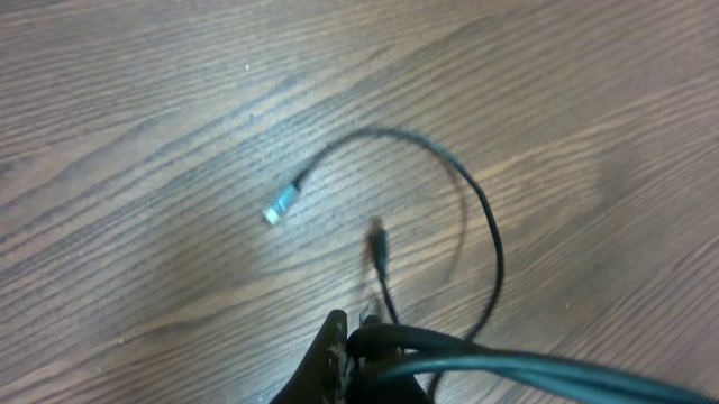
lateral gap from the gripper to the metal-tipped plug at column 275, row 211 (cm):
5.8 to the left
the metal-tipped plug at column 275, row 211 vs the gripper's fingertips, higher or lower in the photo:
higher
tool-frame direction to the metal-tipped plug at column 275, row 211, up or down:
down
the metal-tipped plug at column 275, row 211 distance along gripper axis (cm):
15.2
